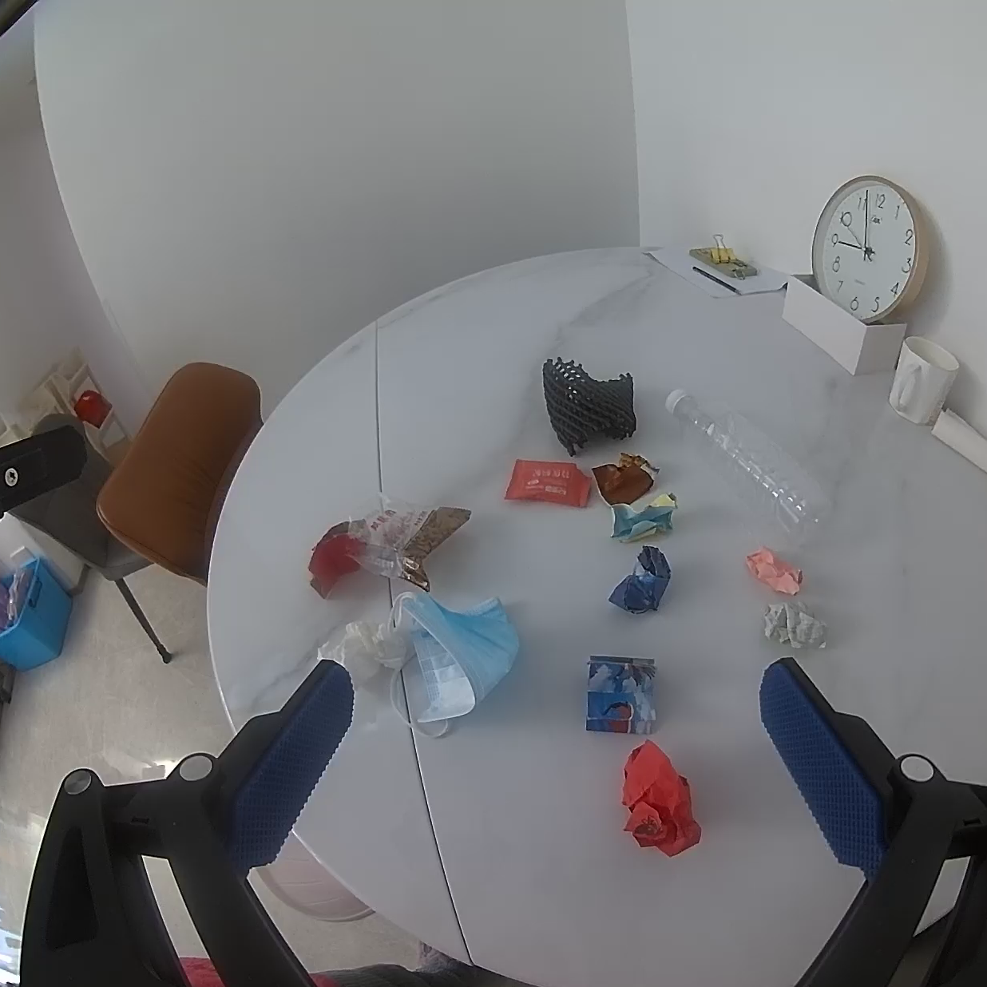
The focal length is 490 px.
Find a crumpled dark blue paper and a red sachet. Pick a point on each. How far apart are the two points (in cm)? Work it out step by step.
Crumpled dark blue paper: pixel (644, 581), depth ≈ 40.0 cm
Red sachet: pixel (548, 481), depth ≈ 50.3 cm
Offset across the image ≈ 12.1 cm
Depth offset = 50.3 − 40.0 = 10.3 cm
Straight-line distance = √(offset across the image² + depth offset²) = √(12.1² + 10.3²) = 15.9 cm
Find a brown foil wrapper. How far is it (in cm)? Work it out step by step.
Location: (621, 480)
Edge pixels: (600, 492), (652, 465)
Size in pixels = √((652 − 600)² + (492 − 465)²) = 59 px
True size ≈ 6.2 cm
Depth = focal length × true size / size in pixels = 490 × 6.2 / 59 = 51.5 cm
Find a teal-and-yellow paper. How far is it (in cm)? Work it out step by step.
Location: (644, 517)
Edge pixels: (613, 525), (674, 512)
Size in pixels = √((674 − 613)² + (525 − 512)²) = 62 px
True size ≈ 6.1 cm
Depth = focal length × true size / size in pixels = 490 × 6.1 / 62 = 48.2 cm
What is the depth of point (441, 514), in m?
0.466
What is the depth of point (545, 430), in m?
0.581
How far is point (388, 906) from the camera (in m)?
0.264
